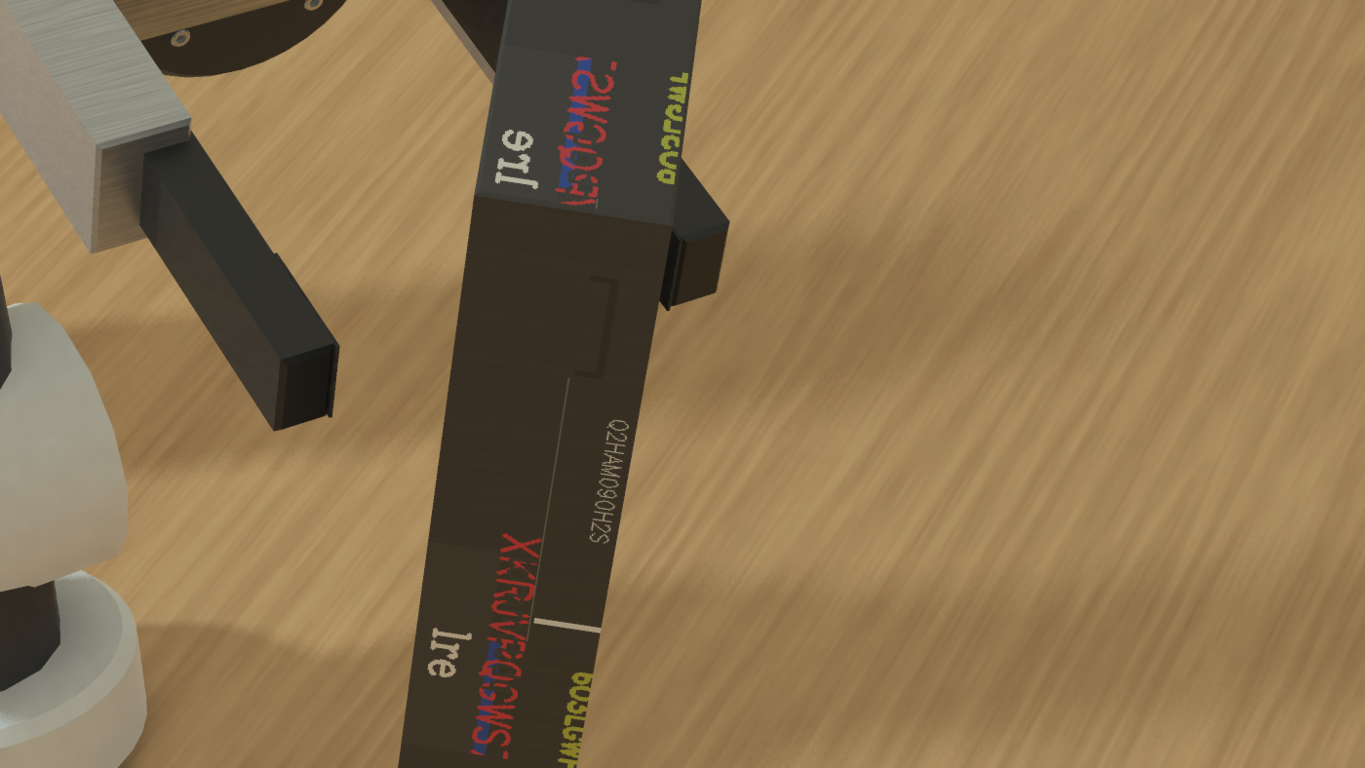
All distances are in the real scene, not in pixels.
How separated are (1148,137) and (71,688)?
519mm

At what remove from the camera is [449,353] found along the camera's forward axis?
63.06 inches

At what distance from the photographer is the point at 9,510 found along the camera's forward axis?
1.341 m

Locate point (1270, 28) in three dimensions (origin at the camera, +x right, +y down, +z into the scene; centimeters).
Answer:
(22.7, -13.7, 177.9)

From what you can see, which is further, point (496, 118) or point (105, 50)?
point (105, 50)

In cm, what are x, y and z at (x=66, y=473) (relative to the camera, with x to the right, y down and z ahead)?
(-18.0, 2.6, 134.8)

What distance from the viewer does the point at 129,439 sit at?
156.4 centimetres

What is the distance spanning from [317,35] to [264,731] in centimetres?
47.1

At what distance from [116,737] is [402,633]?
10.9 centimetres

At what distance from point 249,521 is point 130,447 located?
6.7 centimetres

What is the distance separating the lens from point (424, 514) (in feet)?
4.968

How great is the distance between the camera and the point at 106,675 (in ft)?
4.541

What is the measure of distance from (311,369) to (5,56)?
11.6cm

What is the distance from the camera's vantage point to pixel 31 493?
4.408ft

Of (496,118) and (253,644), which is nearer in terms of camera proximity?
(496,118)

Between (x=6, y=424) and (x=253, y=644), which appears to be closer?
(x=6, y=424)

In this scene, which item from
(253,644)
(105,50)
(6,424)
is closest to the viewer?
(105,50)

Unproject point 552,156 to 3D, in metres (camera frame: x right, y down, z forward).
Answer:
(-0.025, -0.044, 0.882)

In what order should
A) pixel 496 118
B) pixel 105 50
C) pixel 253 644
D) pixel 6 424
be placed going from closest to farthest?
pixel 496 118 → pixel 105 50 → pixel 6 424 → pixel 253 644

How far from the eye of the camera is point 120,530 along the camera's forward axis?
4.491 ft

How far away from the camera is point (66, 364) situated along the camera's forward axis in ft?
4.443

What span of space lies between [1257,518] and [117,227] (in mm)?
581

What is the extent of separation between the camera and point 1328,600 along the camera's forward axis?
144.4 centimetres
